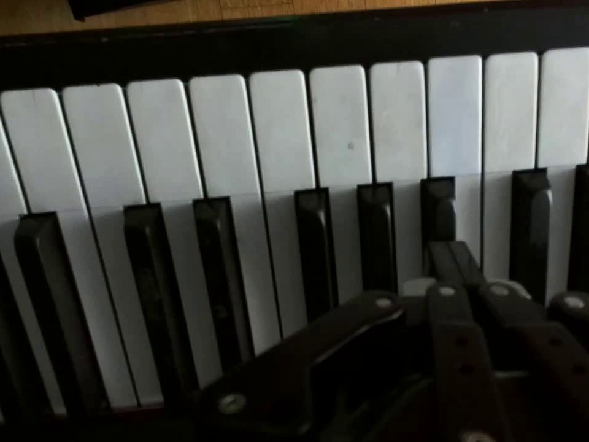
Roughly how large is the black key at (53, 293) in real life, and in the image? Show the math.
Actual span ≈ 9.5 cm
Endpoints: (31, 214), (87, 415)
Span in pixels = √((87 − 31)² + (415 − 214)²) = 209 px
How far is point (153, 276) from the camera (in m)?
0.185
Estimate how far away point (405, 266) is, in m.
0.203
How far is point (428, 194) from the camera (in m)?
0.190
